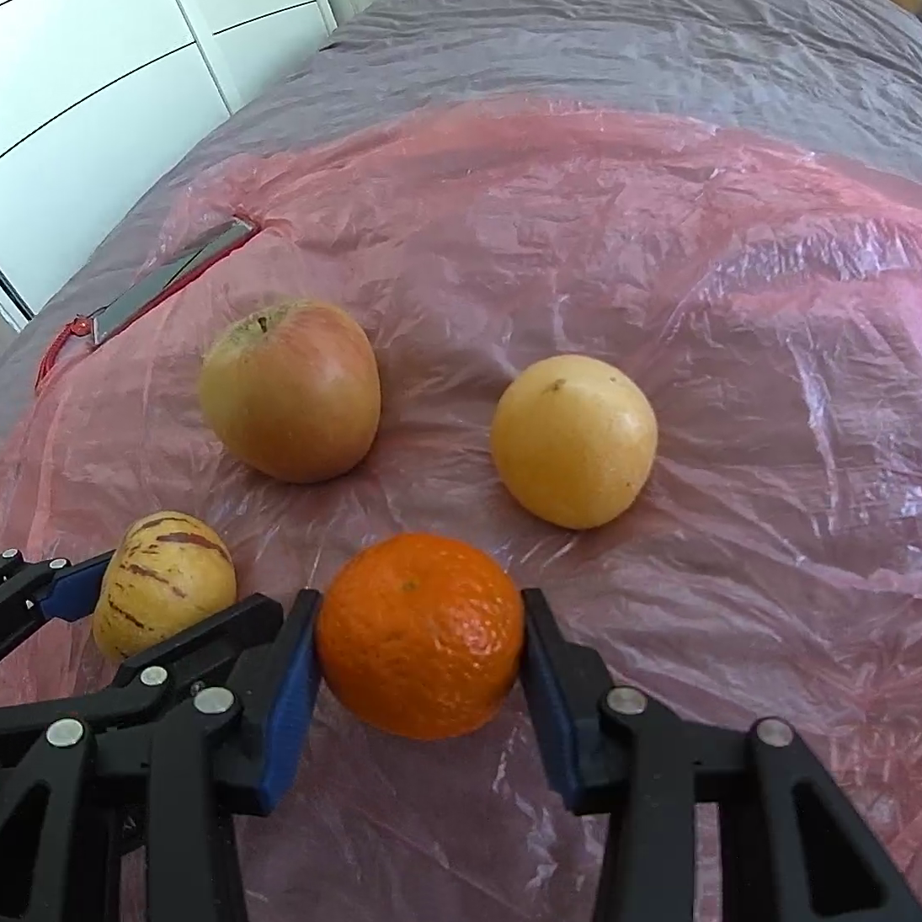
**Question:** How wide do my fingers need to spread to hold the smaller orange? Answer in cm.
**Answer:** 4.2 cm.

**Question:** What's the depth of the pink plastic sheet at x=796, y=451 in this frame? Answer in cm.
**Answer:** 13.0 cm.

**Question:** Checking: how far is the smaller orange from my camera right now? Answer in cm.
**Answer:** 9.5 cm.

